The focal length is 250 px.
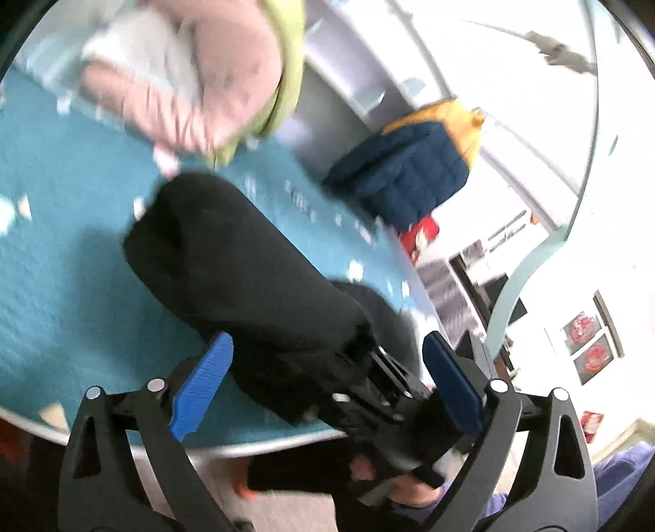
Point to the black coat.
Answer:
(246, 266)

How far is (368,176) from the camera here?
1061 millimetres

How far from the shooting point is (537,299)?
192.2 cm

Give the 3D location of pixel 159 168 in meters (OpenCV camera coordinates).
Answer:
(-0.357, -0.208, 0.426)

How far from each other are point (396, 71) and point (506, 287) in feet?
3.999

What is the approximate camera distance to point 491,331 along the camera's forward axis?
3.356ft

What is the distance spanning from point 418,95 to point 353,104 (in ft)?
1.198

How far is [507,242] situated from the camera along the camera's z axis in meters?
2.344

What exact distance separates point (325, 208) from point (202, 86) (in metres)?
0.768

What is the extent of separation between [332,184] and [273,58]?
0.735m

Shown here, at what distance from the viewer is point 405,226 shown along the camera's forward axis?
53.37 inches

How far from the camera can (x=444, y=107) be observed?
918 mm

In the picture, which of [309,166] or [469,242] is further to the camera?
[469,242]

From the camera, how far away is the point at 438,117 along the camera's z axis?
931mm

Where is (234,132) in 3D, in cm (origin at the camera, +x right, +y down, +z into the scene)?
(-22.0, -32.0, 51.9)

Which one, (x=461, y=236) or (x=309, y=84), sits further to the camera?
(x=461, y=236)

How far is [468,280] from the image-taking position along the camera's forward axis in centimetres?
221.6

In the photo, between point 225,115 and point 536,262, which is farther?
point 536,262
